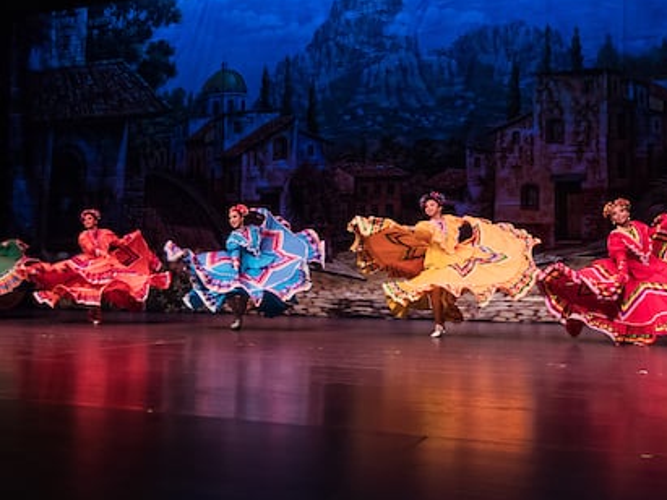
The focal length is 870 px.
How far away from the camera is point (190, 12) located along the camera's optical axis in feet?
30.6

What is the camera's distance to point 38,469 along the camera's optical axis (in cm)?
155

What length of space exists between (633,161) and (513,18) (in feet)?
5.56

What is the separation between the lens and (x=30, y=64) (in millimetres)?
10161

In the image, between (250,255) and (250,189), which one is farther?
(250,189)

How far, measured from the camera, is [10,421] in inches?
81.8

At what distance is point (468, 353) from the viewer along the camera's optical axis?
448 centimetres

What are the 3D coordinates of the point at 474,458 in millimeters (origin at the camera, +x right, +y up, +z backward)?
(275, -407, -1707)

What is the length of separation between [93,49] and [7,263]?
3190mm

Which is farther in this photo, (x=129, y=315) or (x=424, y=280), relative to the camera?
(x=129, y=315)

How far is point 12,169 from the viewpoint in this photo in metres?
10.1

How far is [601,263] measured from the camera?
17.8 ft

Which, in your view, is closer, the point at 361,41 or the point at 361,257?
the point at 361,257

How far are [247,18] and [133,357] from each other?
232 inches

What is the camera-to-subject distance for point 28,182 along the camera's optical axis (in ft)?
33.0

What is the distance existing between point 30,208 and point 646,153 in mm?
6687

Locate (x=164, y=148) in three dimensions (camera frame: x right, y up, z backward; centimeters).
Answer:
(-183, 110, -943)

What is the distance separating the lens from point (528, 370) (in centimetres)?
357

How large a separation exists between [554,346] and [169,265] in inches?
205

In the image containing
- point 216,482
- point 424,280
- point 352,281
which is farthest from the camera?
point 352,281

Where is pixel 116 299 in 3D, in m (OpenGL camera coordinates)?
(-1.76, -0.40, -7.02)

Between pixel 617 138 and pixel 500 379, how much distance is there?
507cm

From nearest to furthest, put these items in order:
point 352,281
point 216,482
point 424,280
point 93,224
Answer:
point 216,482
point 424,280
point 93,224
point 352,281
